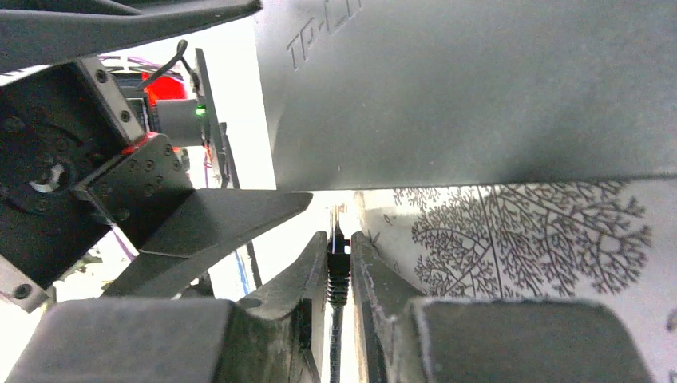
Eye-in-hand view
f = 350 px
1. Tell me the distance from the viewpoint to point (164, 260).
16.1 cm, roughly.
2. Not the pixel distance, the real one: how far is point (627, 326) from point (164, 260)?
Close to 16.8 cm.
3. How far into the scene is point (302, 286), counting from the camera?
Around 8.5 cm.
4. Distance of point (211, 258) from the lens?
Estimated at 16.5 cm.
